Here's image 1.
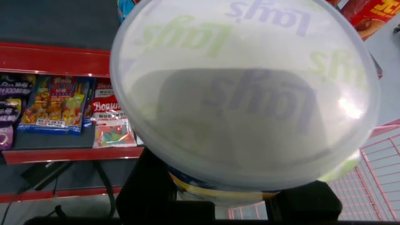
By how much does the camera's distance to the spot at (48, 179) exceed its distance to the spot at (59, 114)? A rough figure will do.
From the camera, the spot at (48, 179) is more distant than the spot at (59, 114) by 10 inches.
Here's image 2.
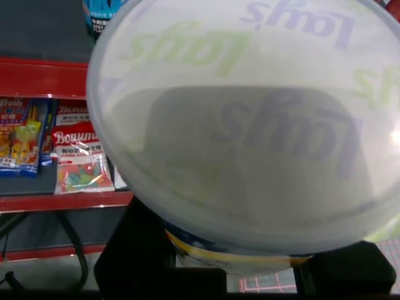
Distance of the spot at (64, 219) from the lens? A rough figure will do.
Along the camera's viewing axis, the spot at (64, 219) is 38 inches out.
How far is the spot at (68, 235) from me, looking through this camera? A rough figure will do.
The spot at (68, 235) lies at roughly 37 inches from the camera.
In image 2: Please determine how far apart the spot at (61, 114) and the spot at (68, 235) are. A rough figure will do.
The distance separating the spot at (61, 114) and the spot at (68, 235) is roughly 18 inches.
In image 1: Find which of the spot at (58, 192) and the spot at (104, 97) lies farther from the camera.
Ranking the spot at (58, 192) and the spot at (104, 97) by depth, the farther comes out as the spot at (58, 192).
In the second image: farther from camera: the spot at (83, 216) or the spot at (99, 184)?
Ranking the spot at (83, 216) and the spot at (99, 184) by depth, the farther comes out as the spot at (83, 216).
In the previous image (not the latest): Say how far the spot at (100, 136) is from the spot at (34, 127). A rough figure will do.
Measured point to point, the spot at (100, 136) and the spot at (34, 127) are 7 inches apart.
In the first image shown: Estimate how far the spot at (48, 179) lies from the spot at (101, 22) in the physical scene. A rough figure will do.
Measured in 3D, the distance from the spot at (101, 22) to the spot at (48, 179) is 34 inches.
